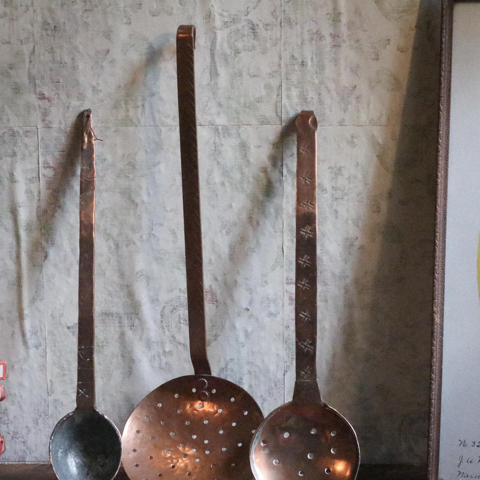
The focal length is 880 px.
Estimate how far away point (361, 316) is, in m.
0.989
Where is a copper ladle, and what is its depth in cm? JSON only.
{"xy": [197, 405], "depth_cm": 94.8}
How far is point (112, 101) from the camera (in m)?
0.969
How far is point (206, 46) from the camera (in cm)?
95.7
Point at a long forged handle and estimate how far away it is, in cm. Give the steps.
Pixel: (192, 200)
Edge pixels: (184, 24), (198, 373)
Span in pixels = √((198 − 184)² + (373 − 24)²) = 349 px
Physical span ≈ 37.4 cm
Distance from the camera = focal length × physical span ÷ span in pixels = 880 × 37.4 ÷ 349 = 94.3 cm
